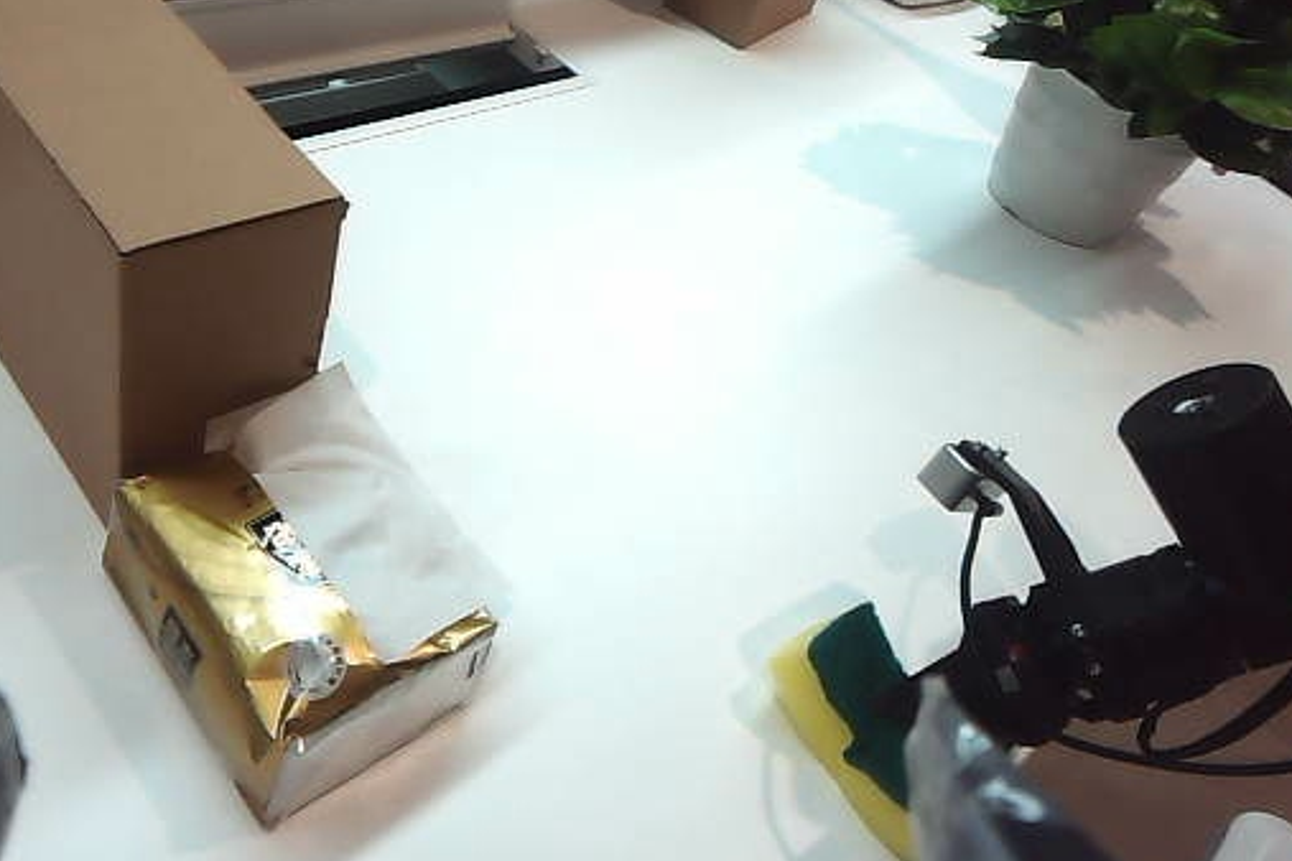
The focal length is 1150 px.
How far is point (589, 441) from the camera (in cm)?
64.0
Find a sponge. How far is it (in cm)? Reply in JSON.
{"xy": [839, 678], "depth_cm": 52.4}
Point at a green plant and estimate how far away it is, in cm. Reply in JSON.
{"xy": [1224, 39], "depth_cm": 80.4}
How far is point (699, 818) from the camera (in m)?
0.487
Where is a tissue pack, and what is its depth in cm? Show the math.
Position in the image: (261, 640)
Edge pixels: (214, 454), (394, 750)
Apparent size = √((394 − 214)² + (750 − 454)²) = 346 px
Real size ≈ 14.0 cm
Distance from the camera = focal length × real size / apparent size = 1150 × 14.0 / 346 = 46.5 cm
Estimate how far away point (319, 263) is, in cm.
47.0
